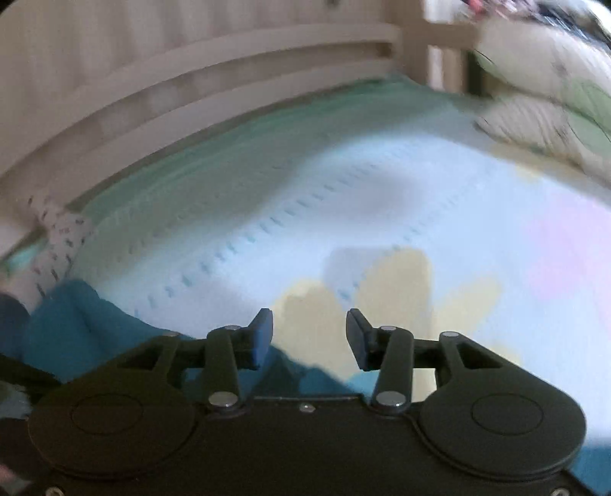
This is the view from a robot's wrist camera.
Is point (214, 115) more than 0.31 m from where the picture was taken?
Yes.
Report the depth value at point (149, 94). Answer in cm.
~49.1 cm.
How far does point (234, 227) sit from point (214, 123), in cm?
~41.5 cm.
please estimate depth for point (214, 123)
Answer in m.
~0.613 m.
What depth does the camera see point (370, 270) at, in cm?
~26.5 cm.
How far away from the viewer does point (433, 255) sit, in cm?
~26.7 cm.
